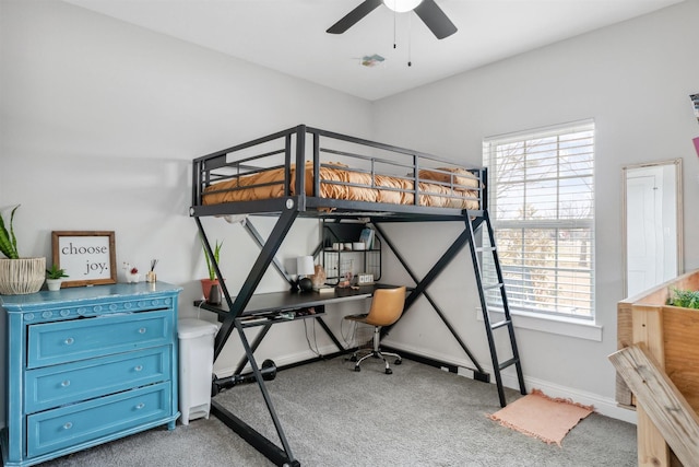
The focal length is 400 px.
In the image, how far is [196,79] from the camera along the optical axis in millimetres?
3160

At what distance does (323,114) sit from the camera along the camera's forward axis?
4.03 m

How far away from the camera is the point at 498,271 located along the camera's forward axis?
3.29 m

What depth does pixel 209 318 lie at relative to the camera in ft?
10.7

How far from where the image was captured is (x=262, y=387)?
2342 millimetres

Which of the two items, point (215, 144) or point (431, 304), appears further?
point (431, 304)

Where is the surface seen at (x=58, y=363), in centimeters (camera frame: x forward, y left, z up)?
(213, 155, -69)

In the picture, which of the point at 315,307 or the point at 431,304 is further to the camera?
the point at 431,304

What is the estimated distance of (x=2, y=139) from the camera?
7.80 feet

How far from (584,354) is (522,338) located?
1.51ft

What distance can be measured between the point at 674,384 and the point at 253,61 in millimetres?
3513

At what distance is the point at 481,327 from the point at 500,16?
95.5 inches

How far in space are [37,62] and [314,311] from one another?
2.47 meters

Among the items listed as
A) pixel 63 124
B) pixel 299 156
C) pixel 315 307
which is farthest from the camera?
pixel 315 307

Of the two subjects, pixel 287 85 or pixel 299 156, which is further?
pixel 287 85

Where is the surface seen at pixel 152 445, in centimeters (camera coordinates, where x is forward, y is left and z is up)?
(235, 116, -125)

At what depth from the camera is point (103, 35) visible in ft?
8.93

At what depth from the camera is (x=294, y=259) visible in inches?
149

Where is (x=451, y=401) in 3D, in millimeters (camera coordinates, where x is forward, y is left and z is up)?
(3012, -772, -1271)

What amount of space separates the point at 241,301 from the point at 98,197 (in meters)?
1.24

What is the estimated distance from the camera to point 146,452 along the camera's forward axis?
2.28 m

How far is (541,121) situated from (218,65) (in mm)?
2637

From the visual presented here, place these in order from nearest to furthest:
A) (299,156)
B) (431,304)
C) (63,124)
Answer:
(299,156)
(63,124)
(431,304)
